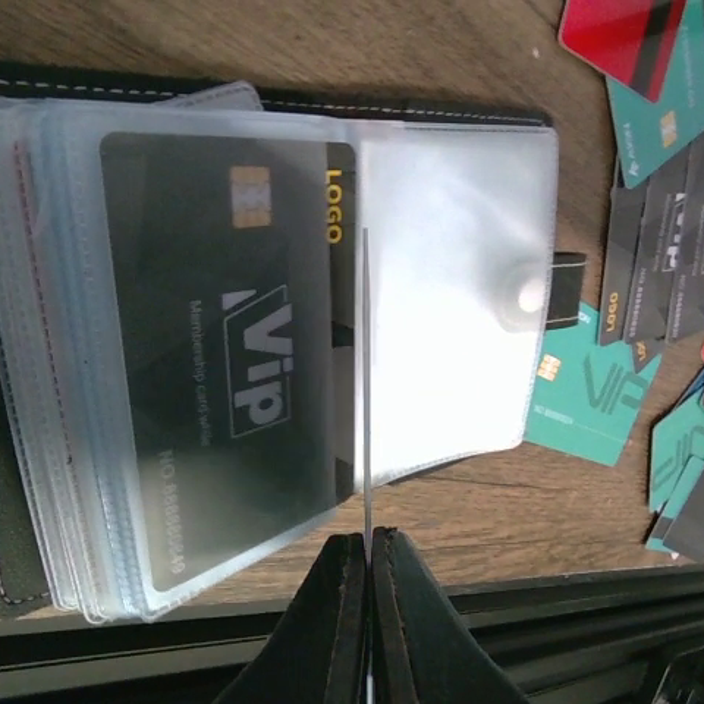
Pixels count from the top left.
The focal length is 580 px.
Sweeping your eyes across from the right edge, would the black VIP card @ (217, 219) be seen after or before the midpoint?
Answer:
after
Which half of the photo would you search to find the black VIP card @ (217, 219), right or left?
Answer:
left
